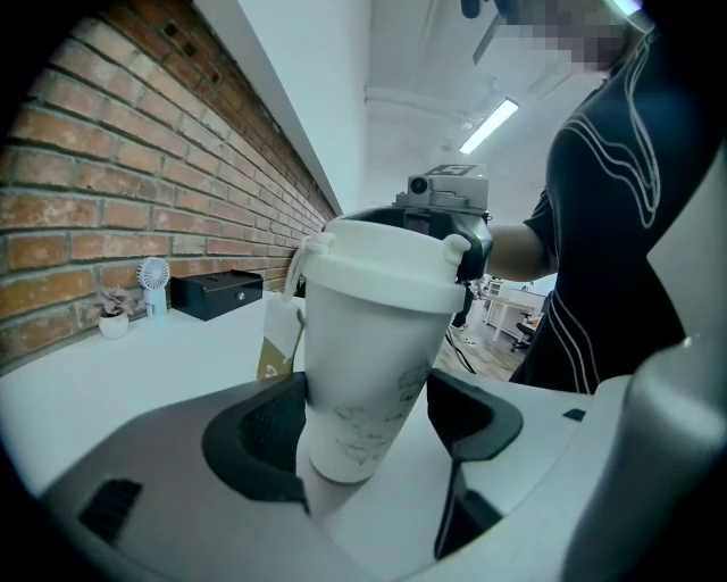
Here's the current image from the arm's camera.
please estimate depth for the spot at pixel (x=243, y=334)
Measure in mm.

301mm

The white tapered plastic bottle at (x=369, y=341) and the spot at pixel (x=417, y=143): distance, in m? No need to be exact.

3.44m

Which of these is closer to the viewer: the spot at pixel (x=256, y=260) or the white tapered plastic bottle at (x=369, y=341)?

the white tapered plastic bottle at (x=369, y=341)

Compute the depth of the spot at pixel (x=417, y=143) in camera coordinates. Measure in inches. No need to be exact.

90in

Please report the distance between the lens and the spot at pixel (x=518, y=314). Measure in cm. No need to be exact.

275cm

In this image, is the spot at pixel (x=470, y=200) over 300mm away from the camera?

no

